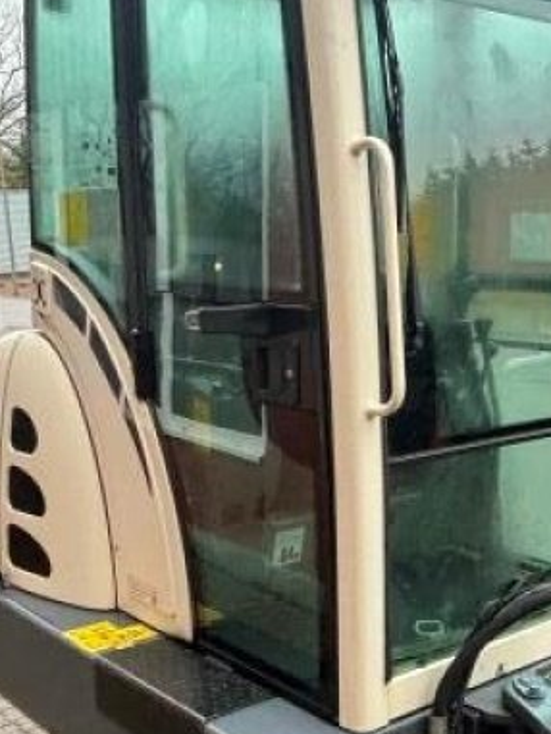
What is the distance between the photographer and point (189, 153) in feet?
7.86

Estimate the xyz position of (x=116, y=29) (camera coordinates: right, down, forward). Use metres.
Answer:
(-0.33, -0.70, 2.52)

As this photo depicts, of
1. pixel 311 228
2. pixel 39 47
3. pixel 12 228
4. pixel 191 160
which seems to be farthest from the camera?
pixel 12 228

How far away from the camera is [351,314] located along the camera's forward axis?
1954 mm

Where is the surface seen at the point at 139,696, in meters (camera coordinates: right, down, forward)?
(-0.29, 0.70, 2.37)

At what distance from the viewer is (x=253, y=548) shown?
7.78 ft

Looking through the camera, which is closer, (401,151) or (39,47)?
(401,151)

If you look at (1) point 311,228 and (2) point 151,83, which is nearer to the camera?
(1) point 311,228

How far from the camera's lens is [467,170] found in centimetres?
224

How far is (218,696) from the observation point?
228cm

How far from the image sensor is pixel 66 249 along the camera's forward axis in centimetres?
281

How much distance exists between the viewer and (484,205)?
2.27m

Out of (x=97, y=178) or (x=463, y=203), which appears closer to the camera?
(x=463, y=203)

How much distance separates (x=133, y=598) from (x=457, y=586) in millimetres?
847

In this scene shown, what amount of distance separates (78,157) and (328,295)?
40.2 inches

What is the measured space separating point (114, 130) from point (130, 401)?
0.59 metres

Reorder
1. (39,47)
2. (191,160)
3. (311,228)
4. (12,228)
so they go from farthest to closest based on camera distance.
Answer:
(12,228) > (39,47) > (191,160) > (311,228)

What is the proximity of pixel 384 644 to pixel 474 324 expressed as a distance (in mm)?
667

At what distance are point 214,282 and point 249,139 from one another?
0.97ft

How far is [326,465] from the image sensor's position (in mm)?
2069

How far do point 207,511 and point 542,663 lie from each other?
82 centimetres

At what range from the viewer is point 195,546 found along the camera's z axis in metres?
2.53

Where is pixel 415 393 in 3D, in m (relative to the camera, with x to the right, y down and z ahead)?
(0.27, 0.05, 2.13)
